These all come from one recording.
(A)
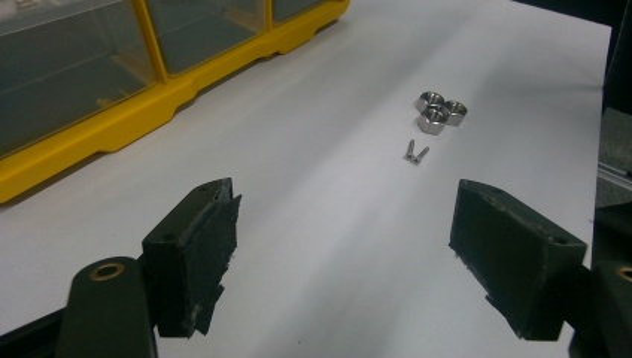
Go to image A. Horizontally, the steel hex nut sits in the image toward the right.
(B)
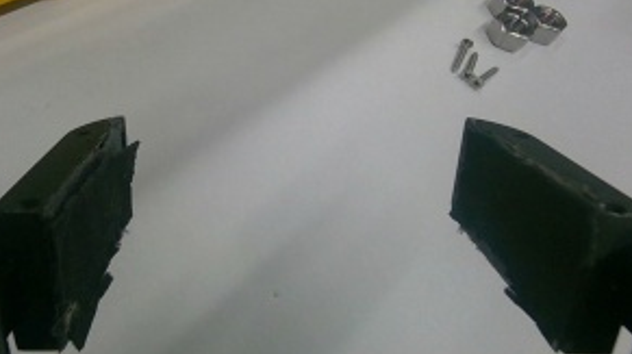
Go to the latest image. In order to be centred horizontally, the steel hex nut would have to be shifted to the left.
